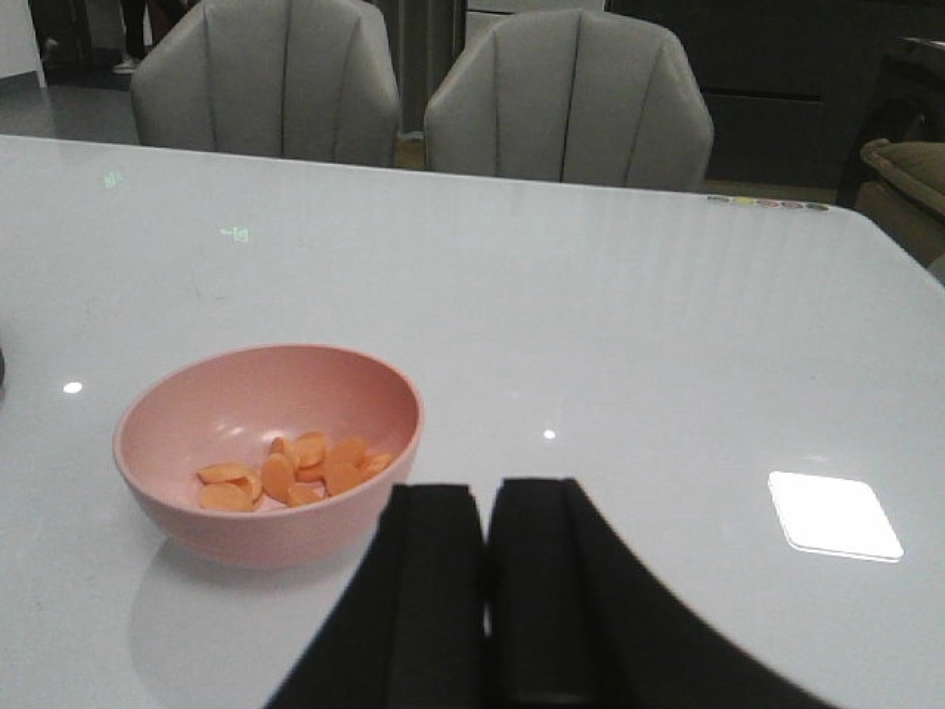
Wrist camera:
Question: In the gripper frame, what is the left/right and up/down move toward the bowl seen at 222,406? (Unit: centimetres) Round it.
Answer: 13 centimetres to the left and 9 centimetres down

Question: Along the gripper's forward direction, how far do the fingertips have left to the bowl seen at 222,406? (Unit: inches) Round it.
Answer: 9 inches

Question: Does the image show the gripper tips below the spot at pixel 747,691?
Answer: no

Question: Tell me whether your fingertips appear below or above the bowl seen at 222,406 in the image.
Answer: below

